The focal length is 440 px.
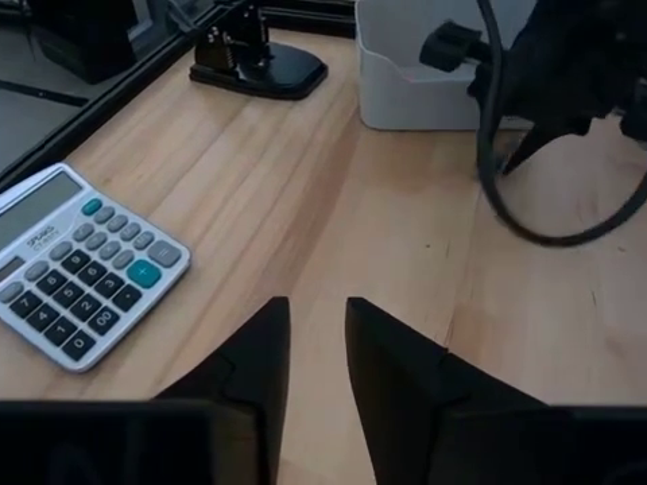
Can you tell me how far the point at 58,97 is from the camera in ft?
6.901

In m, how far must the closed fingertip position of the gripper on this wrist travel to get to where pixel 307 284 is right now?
0.214

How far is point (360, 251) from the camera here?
1.130ft

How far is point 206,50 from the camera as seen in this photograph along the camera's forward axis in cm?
48.7

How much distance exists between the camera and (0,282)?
0.935 feet

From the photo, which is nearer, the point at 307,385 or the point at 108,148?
the point at 307,385

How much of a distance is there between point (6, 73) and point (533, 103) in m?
2.851

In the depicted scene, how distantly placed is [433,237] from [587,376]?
0.448 ft

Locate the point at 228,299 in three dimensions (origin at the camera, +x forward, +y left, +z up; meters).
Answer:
(0.312, 0.069, -0.042)

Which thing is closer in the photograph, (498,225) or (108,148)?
(498,225)

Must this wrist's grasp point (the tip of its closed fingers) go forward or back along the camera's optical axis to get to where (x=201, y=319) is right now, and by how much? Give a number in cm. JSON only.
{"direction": "forward", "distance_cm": 19.1}

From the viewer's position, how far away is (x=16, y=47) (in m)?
2.456

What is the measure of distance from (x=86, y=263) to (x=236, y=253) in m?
0.111

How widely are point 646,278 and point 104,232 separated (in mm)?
402

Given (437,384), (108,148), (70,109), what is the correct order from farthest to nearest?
(70,109) > (108,148) > (437,384)

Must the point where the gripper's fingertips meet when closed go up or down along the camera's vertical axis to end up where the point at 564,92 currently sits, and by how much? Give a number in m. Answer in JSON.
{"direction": "up", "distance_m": 0.117}

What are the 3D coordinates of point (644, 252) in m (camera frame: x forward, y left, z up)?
(0.350, -0.242, -0.008)

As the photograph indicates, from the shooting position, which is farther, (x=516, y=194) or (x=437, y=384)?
(x=516, y=194)

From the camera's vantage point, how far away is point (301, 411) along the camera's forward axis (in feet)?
0.859

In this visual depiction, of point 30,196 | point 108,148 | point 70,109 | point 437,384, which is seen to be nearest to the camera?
point 437,384

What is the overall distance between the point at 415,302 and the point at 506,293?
66mm

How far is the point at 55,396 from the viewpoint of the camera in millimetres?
261

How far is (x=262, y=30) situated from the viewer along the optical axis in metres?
0.524

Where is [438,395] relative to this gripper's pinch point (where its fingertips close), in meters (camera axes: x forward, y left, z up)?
(-0.047, -0.016, -0.001)

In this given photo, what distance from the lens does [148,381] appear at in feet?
0.885

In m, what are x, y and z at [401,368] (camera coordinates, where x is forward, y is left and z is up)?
(0.072, -0.012, -0.020)

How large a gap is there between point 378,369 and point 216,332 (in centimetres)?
23.2
